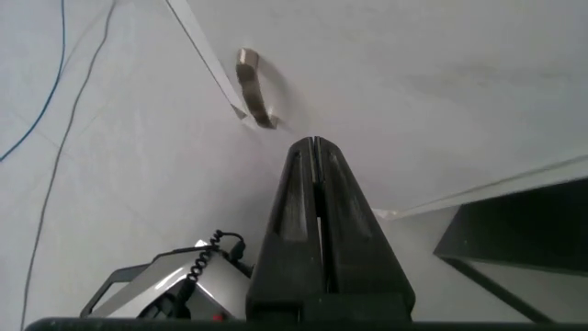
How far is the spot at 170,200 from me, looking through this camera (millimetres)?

Close to 984 millimetres.

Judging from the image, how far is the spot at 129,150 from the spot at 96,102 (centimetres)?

approx 22.8 centimetres

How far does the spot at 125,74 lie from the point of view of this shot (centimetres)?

Maybe 105.4 centimetres.

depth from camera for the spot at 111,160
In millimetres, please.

It's about 1038 millimetres away.

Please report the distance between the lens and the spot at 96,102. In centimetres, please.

About 107.0 centimetres from the camera.

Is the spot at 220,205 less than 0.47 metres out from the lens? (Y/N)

N

